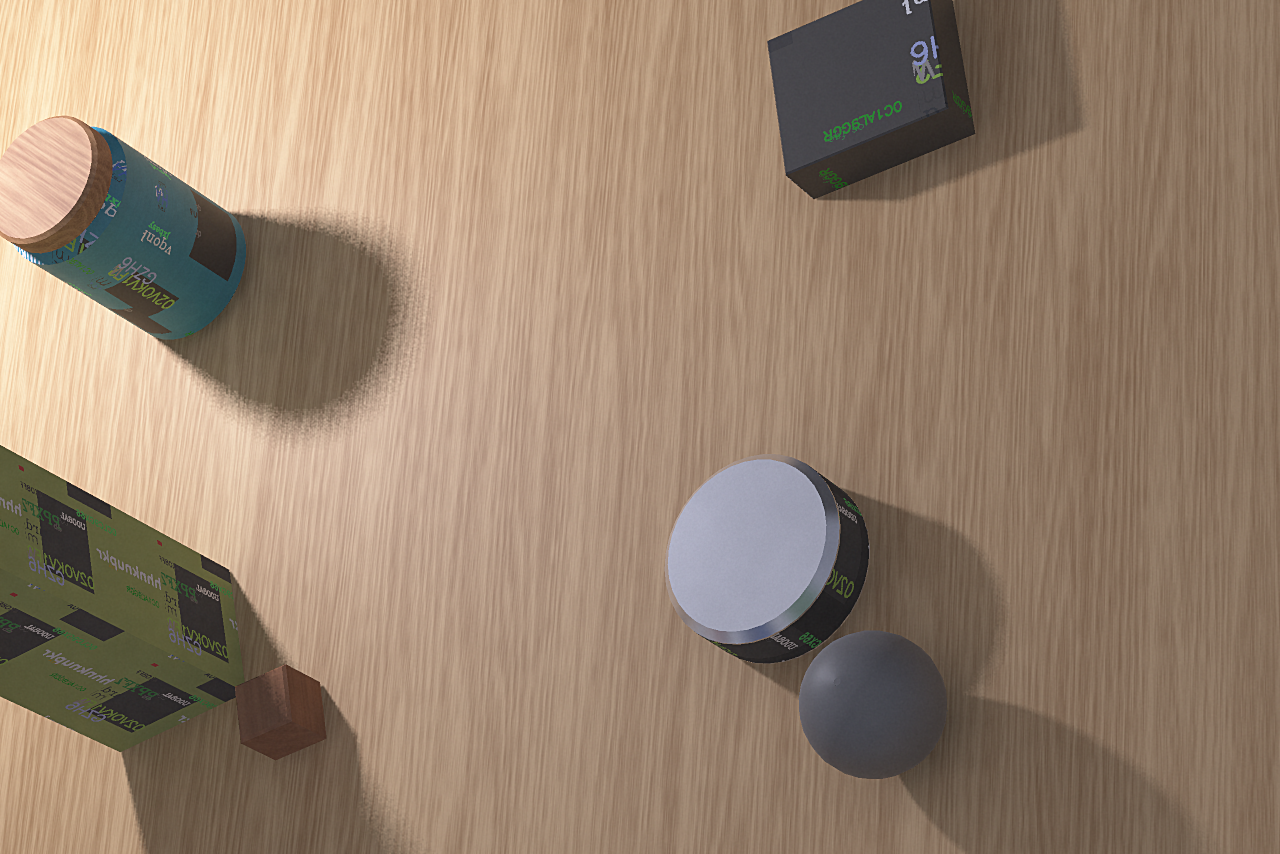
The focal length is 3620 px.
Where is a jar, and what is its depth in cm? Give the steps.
Location: (119, 227)
Edges: (78, 290), (155, 163)
Span in the image = √((155 - 78)² + (290 - 163)²) = 149 px
Physical span ≈ 7.1 cm
Depth = focal length · physical span / span in the image = 3620 · 7.1 / 149 = 172.5 cm
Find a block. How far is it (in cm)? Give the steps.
Location: (280, 712)
Edges: (275, 669), (285, 755)
Span in the image = √((285 - 275)² + (755 - 669)²) = 87 px
Physical span ≈ 4.1 cm
Depth = focal length · physical span / span in the image = 3620 · 4.1 / 87 = 170.6 cm
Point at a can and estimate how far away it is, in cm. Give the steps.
Location: (767, 559)
Edges: (708, 640), (826, 479)
Span in the image = √((826 - 708)² + (640 - 479)²) = 200 px
Physical span ≈ 8.4 cm
Depth = focal length · physical span / span in the image = 3620 · 8.4 / 200 = 152.0 cm
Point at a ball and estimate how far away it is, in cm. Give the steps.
Location: (873, 704)
Edges: (873, 630), (873, 778)
Span in the image = 778 - 630 = 148 px
Physical span ≈ 5.9 cm
Depth = focal length · physical span / span in the image = 3620 · 5.9 / 148 = 144.3 cm
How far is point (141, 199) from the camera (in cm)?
172.2
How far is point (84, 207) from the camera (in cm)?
169.8
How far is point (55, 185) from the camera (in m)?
1.708
